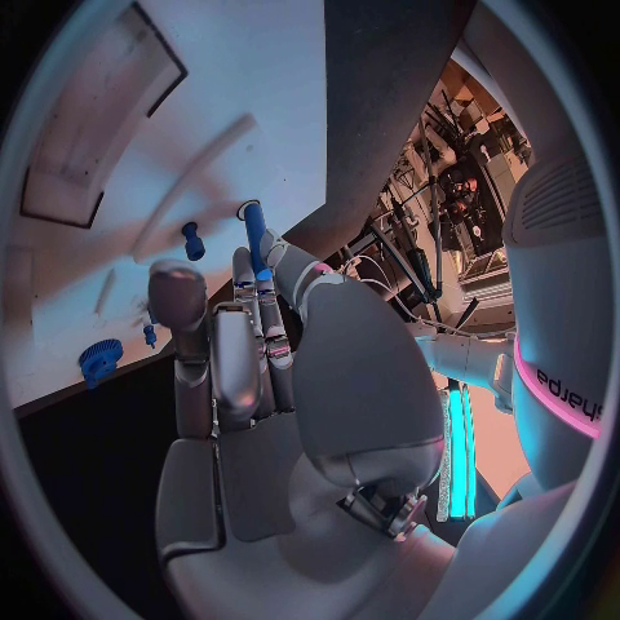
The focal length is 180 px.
[request] camera distance: point (221, 138) less than the slim blue peg @ (255, 231)? Format: JSON
[reply] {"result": true}
[request] Give the 3D distance separating the slim blue peg @ (255, 231) and point (226, 287). In metres, please. Format: JSON
[reply] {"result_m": 0.178}
[request] Could you check which is nearer to the camera, point (226, 287) or point (313, 146)? Format: JSON
[reply] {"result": "point (313, 146)"}
